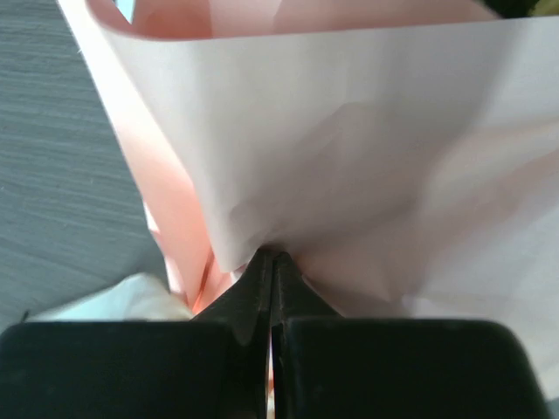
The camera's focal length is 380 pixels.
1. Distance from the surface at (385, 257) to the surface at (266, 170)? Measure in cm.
6 centimetres
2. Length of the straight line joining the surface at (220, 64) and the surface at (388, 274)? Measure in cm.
11 centimetres
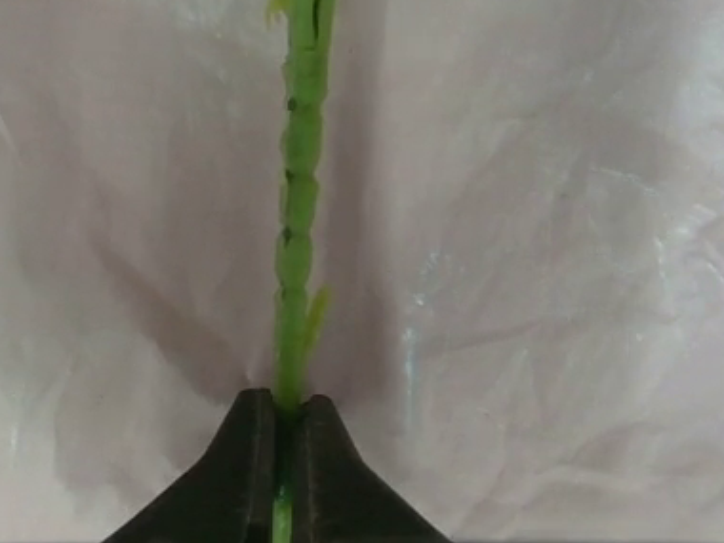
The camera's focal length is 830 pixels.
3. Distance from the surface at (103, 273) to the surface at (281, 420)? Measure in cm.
4 centimetres
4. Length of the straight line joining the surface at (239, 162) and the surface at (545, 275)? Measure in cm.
5 centimetres
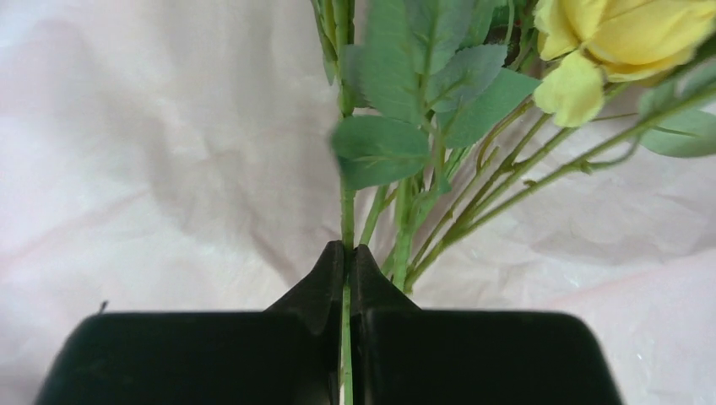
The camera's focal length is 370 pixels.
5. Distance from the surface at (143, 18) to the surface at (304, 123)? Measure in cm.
8 centimetres
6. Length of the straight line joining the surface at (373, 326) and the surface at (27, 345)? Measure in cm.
24 centimetres
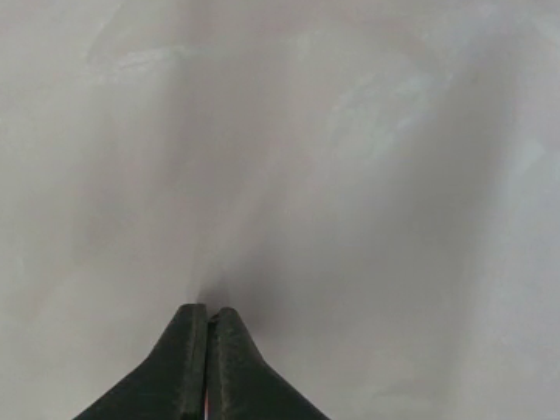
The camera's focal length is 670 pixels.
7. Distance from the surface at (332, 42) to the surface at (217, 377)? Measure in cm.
7 centimetres
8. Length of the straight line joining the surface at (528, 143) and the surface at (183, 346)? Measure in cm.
8 centimetres
